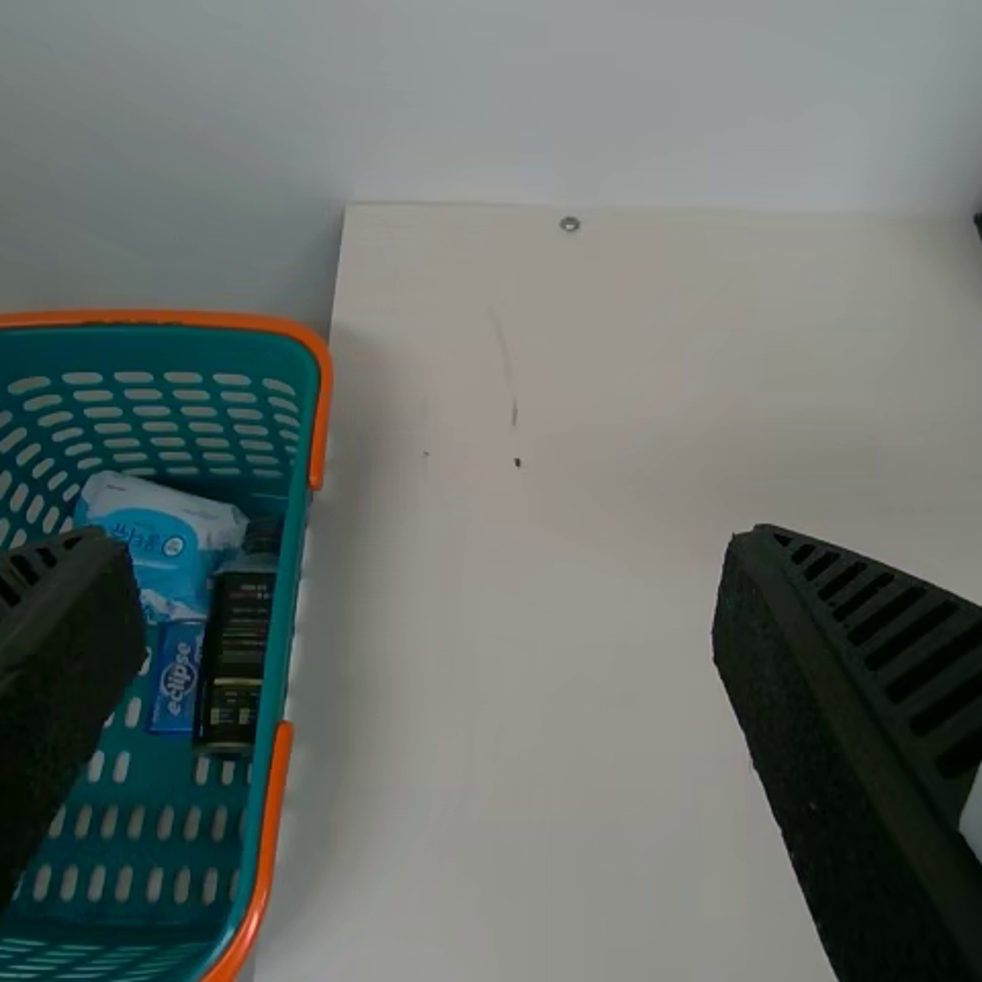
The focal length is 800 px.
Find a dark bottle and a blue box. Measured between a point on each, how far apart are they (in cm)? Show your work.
Dark bottle: pixel (246, 582), depth ≈ 54.3 cm
Blue box: pixel (179, 655), depth ≈ 55.9 cm
Difference in the image plane ≈ 7.5 cm
Depth difference = 55.9 − 54.3 = 1.6 cm
Distance = √(difference in the image plane² + depth difference²) = √(7.5² + 1.6²) = 7.7 cm
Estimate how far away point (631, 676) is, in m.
0.441
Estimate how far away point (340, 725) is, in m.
0.428
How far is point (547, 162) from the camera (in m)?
0.567
